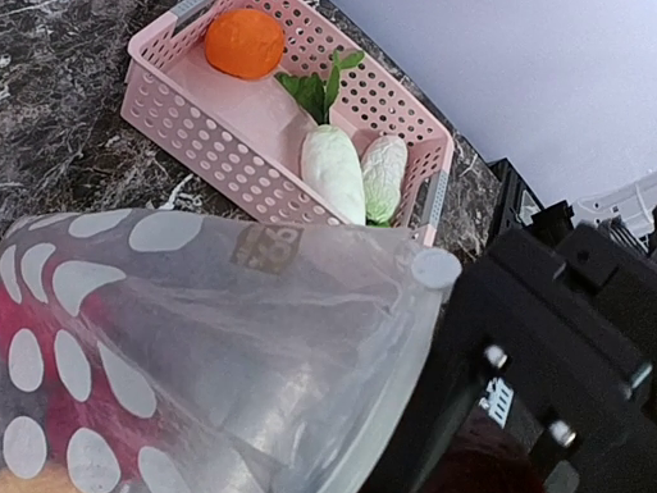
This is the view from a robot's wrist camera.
(1) how far the radish located at [333, 170] from the cabbage located at [383, 174]
No need to be exact.
Solution: About 0.07 metres
(2) Not the pixel distance, the real one: how far is the orange located at [243, 42] from pixel [594, 218]? No need to be exact.
Solution: About 0.42 metres
(3) Where along the depth axis is the cabbage located at [383, 174], counting from the camera? No need to be exact.
Solution: About 0.43 metres
(4) Would the orange located at [243, 42] be more than 0.2 metres from the camera in this shot? Yes or no?
Solution: Yes
(5) From the camera's point of view, which is nearer: pixel [439, 193] or pixel [634, 127]?
Solution: Pixel [439, 193]
(6) Pixel [364, 168] and pixel [62, 86]: distance? No need to be exact.
Solution: About 0.30 metres
(7) what depth is the radish located at [333, 170] at
No need to be exact.
Solution: About 0.38 metres
(8) Work out how far pixel [364, 168] is from the camera's viewpoint. No need to be exact.
Solution: About 0.44 metres
